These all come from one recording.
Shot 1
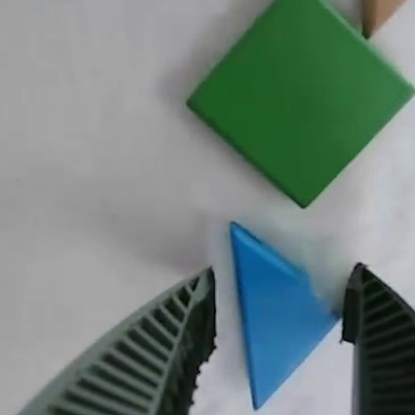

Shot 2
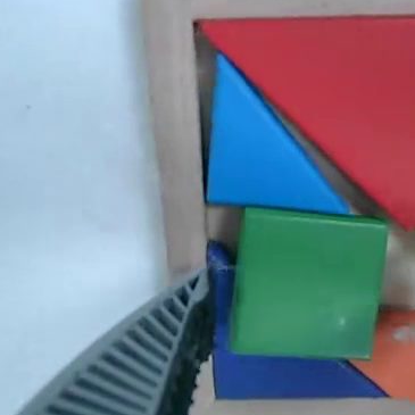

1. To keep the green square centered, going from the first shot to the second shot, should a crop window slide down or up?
down
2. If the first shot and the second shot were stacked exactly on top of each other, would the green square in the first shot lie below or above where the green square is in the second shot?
above
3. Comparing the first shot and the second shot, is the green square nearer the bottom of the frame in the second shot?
yes
